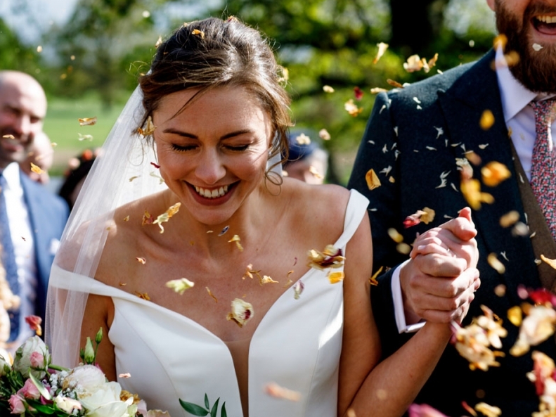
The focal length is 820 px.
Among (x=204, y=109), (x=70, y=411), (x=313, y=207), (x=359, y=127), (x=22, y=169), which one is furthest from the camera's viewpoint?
(x=359, y=127)

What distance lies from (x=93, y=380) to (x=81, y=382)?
0.03 metres

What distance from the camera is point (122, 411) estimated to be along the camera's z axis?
228cm

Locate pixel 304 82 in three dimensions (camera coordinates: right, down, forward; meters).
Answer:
(0.36, -1.68, 10.88)

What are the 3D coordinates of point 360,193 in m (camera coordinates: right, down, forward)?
(0.32, -0.06, 3.17)

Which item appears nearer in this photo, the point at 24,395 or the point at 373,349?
the point at 24,395

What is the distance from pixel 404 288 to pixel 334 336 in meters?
0.32

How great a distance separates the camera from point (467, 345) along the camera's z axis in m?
2.39

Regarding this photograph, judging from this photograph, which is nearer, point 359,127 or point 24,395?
point 24,395

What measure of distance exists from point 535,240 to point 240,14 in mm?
7018

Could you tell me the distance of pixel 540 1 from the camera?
2.94 meters

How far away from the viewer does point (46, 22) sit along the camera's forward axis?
9.35 meters

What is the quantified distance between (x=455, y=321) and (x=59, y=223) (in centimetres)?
285

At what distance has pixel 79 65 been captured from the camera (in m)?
10.3

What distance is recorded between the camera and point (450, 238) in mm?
2528

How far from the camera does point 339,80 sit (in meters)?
9.56

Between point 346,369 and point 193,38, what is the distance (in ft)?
4.23

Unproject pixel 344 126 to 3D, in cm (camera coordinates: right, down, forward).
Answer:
(79, -96, 965)

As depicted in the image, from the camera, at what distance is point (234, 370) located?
2.80 metres

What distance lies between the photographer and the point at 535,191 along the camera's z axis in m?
2.97

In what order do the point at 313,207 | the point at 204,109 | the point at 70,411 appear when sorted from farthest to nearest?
the point at 313,207, the point at 204,109, the point at 70,411

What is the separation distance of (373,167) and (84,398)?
4.68 ft

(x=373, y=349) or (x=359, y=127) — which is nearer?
(x=373, y=349)
